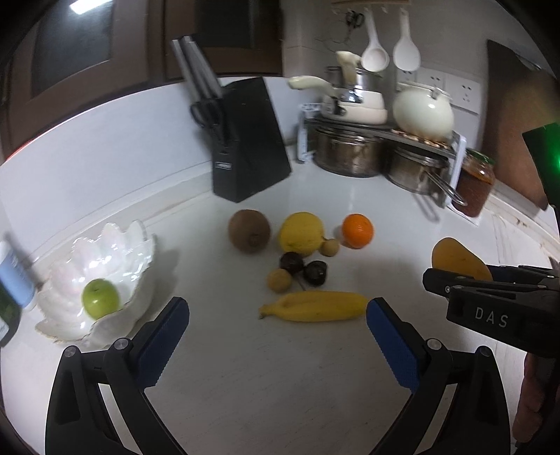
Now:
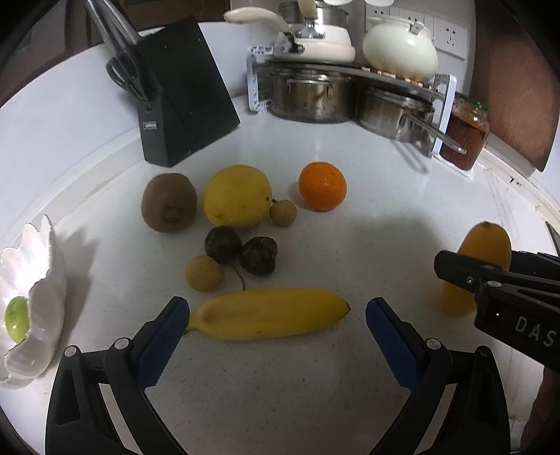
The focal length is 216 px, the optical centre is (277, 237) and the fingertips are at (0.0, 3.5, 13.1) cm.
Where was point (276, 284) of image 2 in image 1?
[326, 289]
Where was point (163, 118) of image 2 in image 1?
[237, 162]
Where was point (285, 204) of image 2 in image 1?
[332, 241]
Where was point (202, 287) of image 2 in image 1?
[279, 288]
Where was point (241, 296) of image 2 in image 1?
[307, 293]
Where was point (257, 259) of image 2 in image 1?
[315, 274]
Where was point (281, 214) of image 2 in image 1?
[329, 248]
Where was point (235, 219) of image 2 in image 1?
[301, 248]
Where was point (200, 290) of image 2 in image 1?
[276, 291]
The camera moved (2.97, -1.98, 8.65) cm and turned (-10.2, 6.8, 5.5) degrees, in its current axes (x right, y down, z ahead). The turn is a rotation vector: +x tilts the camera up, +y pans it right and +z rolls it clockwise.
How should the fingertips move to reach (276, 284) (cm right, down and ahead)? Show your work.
Match in image 1: (326, 289)
Lens distortion: too large to triangulate
Depth by eye ≈ 15.3 cm
Right of the camera = (x − centre x) × depth ÷ focal length = (276 − 277) × 15.3 ÷ 216 = -0.1 cm
Down from the camera = (y − centre y) × depth ÷ focal length = (284 − 237) × 15.3 ÷ 216 = 3.3 cm
Offset = (right, down, depth) − fingertips = (-0.1, 3.3, 15.3) − (0.0, 3.5, 13.1) = (-0.1, -0.2, 2.2) cm
Between the fingers? no
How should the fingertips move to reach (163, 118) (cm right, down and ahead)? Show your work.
Match in image 1: (237, 162)
Lens distortion: too large to triangulate
Depth by eye ≈ 22.9 cm
Right of the camera ≈ -15.3 cm
Down from the camera ≈ -16.1 cm
Offset = (right, down, depth) − fingertips = (-15.3, -16.1, 22.9) − (0.0, 3.5, 13.1) = (-15.3, -19.6, 9.8) cm
Between the fingers? no
